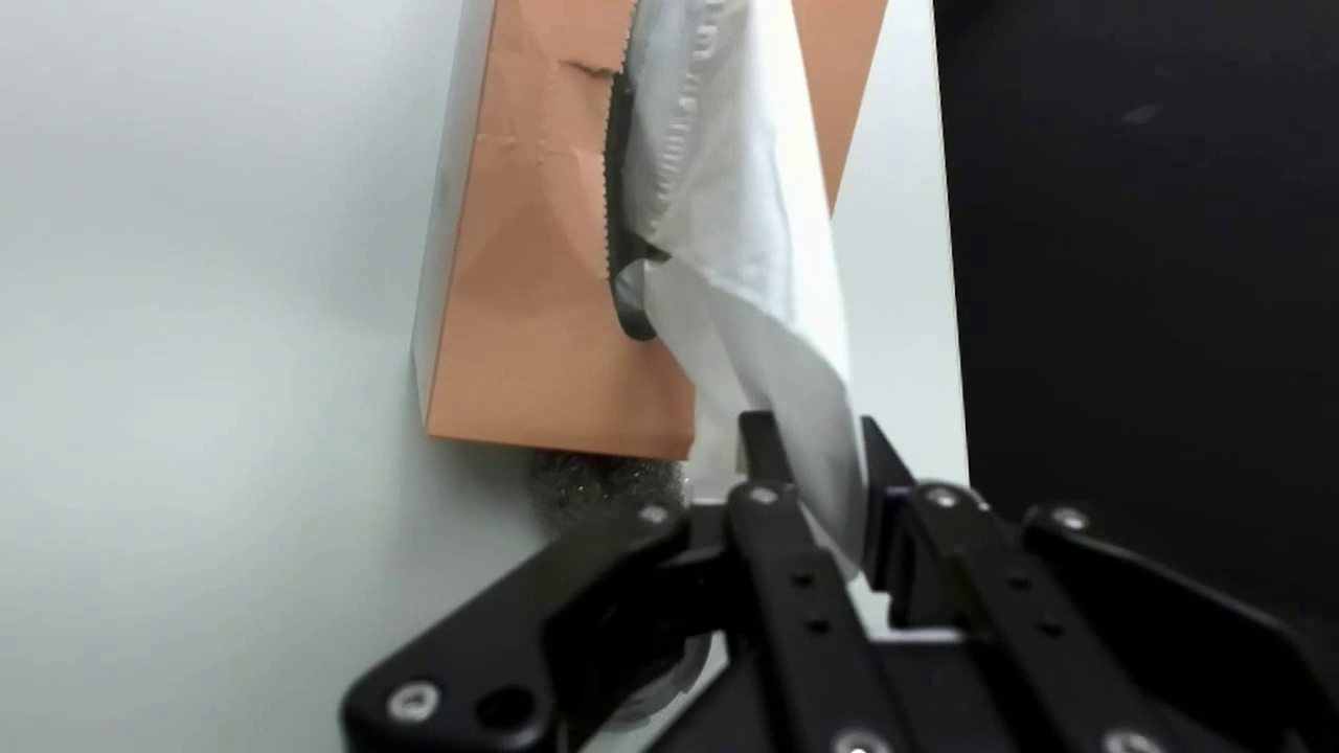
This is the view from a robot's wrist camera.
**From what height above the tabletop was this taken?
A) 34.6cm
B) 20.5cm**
A)

